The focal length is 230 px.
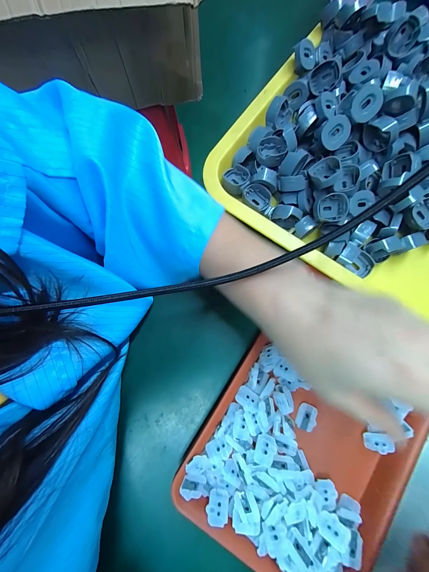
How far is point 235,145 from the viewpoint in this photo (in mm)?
236

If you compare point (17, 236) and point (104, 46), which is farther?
point (104, 46)

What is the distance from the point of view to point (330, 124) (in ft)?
0.686

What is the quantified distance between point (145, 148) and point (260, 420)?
248 millimetres

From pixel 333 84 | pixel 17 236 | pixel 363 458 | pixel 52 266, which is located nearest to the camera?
pixel 17 236

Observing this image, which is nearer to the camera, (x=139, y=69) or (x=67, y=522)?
(x=67, y=522)

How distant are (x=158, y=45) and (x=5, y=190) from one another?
0.596 metres

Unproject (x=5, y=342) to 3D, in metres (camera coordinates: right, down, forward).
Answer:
(-0.128, 0.034, 0.139)

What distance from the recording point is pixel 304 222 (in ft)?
0.739

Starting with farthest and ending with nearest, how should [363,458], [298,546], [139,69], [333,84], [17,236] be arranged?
1. [139,69]
2. [333,84]
3. [363,458]
4. [298,546]
5. [17,236]

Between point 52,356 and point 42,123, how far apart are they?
15.4cm

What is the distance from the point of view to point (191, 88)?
0.599 m

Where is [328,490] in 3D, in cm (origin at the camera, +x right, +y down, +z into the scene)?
(9.4, 16.9, 18.8)

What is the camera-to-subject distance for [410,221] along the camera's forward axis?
0.217 meters

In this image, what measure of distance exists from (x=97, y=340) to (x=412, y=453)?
0.270 metres

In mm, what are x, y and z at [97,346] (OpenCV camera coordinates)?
(-88, 46, 171)

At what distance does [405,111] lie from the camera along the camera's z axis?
208 mm

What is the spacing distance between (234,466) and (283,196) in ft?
0.834

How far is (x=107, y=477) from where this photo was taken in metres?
0.183

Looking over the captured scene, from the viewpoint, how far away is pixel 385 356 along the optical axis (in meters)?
0.116

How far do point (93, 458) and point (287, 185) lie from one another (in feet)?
0.934

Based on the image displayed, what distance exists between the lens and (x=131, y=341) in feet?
0.751

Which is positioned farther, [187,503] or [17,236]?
[187,503]
